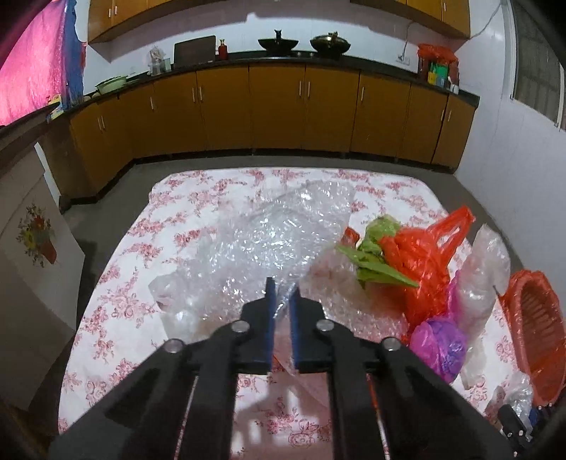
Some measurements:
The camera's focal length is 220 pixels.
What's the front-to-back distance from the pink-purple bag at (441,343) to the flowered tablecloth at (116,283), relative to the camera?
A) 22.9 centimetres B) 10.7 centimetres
B)
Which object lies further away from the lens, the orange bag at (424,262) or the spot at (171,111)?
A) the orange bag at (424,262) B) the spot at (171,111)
B)
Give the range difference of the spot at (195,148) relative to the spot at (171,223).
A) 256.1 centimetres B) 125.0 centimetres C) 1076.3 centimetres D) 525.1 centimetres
B)
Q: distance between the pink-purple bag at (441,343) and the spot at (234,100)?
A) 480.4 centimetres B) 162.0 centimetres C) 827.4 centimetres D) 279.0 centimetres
B)
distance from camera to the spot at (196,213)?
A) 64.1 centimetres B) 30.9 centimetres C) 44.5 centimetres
B)
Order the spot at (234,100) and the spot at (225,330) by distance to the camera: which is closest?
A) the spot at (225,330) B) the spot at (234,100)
A)
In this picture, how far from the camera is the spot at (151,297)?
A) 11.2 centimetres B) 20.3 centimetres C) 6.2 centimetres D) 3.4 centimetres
B)
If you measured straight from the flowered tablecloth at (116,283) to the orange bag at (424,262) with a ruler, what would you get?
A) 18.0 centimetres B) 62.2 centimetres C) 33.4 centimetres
C)
